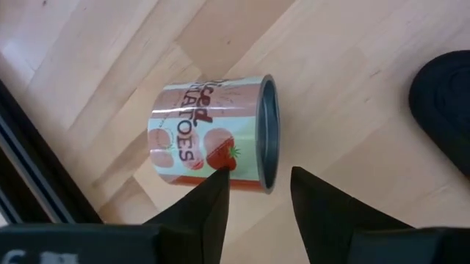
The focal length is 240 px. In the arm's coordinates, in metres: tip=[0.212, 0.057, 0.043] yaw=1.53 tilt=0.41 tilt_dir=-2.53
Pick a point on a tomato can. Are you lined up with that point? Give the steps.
Tomato can: at (213, 136)
Where the gripper would land: (259, 175)
Gap right in the picture: about -0.021 m
Gap up in the picture: about 0.018 m
Picture right, in the arm's axes = (cos(yaw), sin(yaw)) = (cos(1.53), sin(1.53)) = (0.041, 0.999)
Picture up, in the arm's axes = (-sin(yaw), cos(yaw)) = (-0.999, 0.041)
Move = gap right * picture right + gap up * picture up = -0.021 * (0.041, 0.999) + 0.018 * (-0.999, 0.041) = (-0.019, -0.020) m
Goal = tip + move = (0.212, 0.057) + (-0.019, -0.020) = (0.193, 0.037) m
Distance to move = sqrt((-0.019)^2 + (-0.020)^2) = 0.028 m
Lined up (within 0.02 m)? 0.028 >= 0.02, so no
